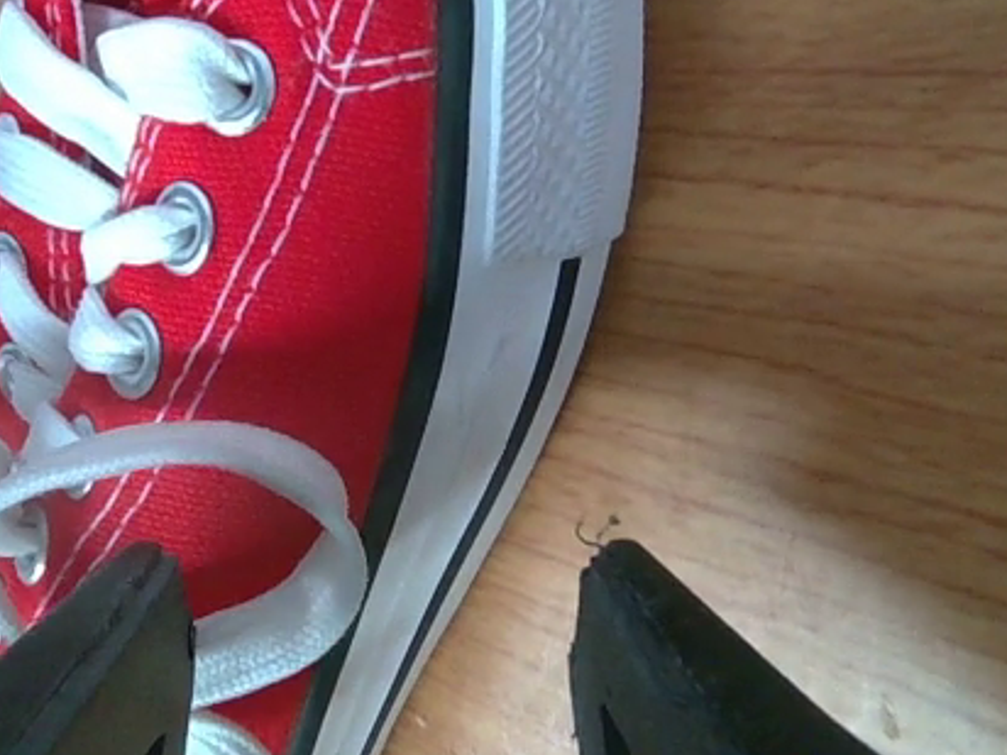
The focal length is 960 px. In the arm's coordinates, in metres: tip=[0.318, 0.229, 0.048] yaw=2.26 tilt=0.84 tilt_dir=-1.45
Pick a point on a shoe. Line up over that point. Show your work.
Shoe: at (316, 35)
Where the gripper would land: (584, 510)
Gap right in the image ≈ -0.007 m
Gap up in the image ≈ 0.055 m
Image right, in the arm's axes = (cos(yaw), sin(yaw)) = (cos(2.26), sin(2.26)) = (-0.636, 0.772)
Image up, in the arm's axes = (-sin(yaw), cos(yaw)) = (-0.772, -0.636)
Move = gap right × image right + gap up × image up = -0.007 × (-0.636, 0.772) + 0.055 × (-0.772, -0.636) = (-0.038, -0.040) m
Target = tip + move = (0.318, 0.229) + (-0.038, -0.040) = (0.280, 0.189) m
Length of the move = √((-0.038)² + (-0.040)²) = 0.055 m
Lined up before the move (within 0.02 m)? 0.055 ≥ 0.02, so no
